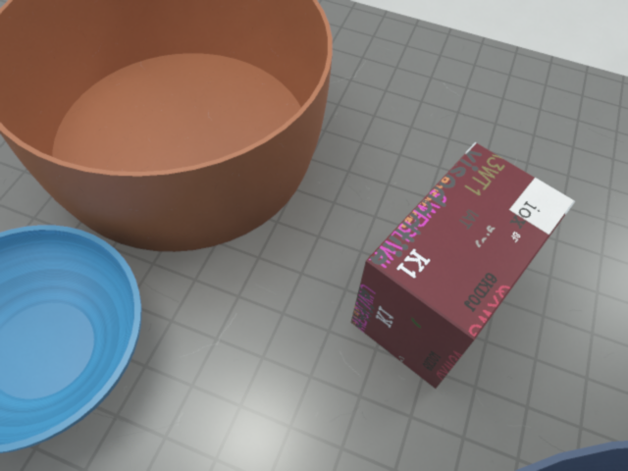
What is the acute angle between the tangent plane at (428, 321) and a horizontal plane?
90°

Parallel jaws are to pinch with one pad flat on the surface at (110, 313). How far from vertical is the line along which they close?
34°

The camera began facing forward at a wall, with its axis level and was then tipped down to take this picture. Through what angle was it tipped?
58°

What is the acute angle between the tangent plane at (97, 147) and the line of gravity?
90°

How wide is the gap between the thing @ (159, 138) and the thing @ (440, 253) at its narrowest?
2.6 inches

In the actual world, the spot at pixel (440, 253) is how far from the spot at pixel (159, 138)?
7.7 inches

